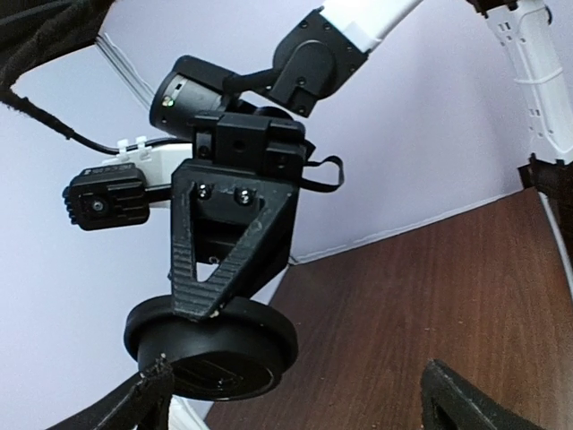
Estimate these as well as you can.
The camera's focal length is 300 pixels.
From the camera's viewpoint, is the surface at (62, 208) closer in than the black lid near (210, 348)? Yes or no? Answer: No
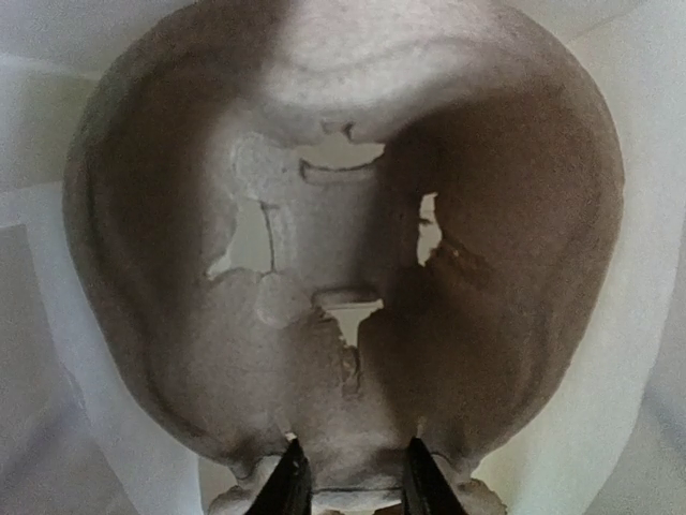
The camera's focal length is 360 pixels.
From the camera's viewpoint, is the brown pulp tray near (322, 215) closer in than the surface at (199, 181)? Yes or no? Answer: No
